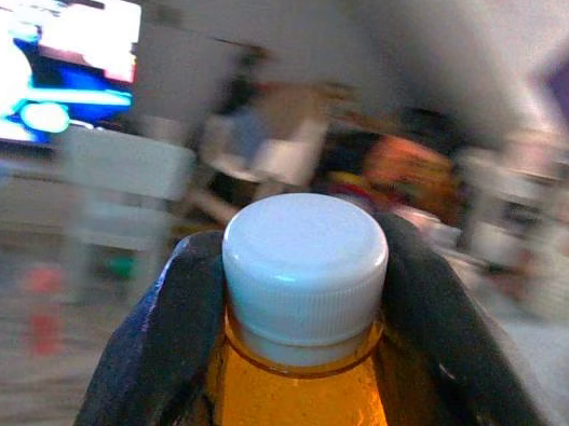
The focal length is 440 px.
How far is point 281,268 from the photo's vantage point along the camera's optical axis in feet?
0.220

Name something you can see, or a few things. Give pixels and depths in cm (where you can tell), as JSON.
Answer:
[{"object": "white cap", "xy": [303, 274], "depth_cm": 6.6}, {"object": "orange bottle", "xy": [293, 412]}]

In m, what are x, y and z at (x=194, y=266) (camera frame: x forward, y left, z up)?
(0.070, 0.014, -0.009)

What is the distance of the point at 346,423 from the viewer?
0.076 metres

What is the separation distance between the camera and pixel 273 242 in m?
0.073

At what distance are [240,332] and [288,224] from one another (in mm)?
20

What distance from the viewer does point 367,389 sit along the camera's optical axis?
0.248ft

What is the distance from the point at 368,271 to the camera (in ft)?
0.224

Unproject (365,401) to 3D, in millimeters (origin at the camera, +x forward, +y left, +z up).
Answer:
(76, -14, -33)

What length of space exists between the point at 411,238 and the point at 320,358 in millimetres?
26

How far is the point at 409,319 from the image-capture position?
0.065 m

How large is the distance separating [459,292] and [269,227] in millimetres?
32

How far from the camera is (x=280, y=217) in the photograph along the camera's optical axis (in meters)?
0.079

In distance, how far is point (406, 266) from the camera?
0.231 feet
